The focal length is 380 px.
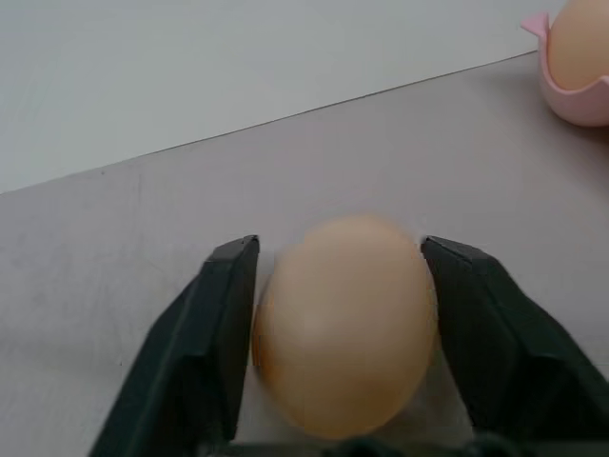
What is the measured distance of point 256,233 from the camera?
0.117 metres

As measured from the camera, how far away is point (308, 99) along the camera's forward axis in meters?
0.147

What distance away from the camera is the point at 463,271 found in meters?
0.079

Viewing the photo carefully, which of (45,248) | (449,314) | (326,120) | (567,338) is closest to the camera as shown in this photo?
(567,338)

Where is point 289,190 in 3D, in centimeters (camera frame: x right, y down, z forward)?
(-0.5, -1.3, 12.4)

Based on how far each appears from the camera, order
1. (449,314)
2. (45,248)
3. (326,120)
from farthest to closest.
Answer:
(326,120) → (45,248) → (449,314)

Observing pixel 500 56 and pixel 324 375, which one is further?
pixel 500 56

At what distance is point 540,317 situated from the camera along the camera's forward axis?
64mm

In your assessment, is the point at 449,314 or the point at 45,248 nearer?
the point at 449,314

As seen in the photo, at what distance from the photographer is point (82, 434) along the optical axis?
3.43 inches

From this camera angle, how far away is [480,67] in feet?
0.517

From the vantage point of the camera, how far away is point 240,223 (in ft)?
0.390

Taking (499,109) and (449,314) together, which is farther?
(499,109)

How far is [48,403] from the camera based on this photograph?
3.61 inches

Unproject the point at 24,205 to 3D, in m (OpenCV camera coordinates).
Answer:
(-0.094, -0.008, 0.125)

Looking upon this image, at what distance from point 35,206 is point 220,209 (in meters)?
0.063

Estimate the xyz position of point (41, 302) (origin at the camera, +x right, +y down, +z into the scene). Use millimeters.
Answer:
(-76, 21, 107)

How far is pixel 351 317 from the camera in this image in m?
0.075

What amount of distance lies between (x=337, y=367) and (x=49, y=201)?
4.41 inches

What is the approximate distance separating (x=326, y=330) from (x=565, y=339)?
4.1 cm

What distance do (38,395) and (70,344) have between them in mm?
13

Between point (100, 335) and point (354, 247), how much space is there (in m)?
0.073
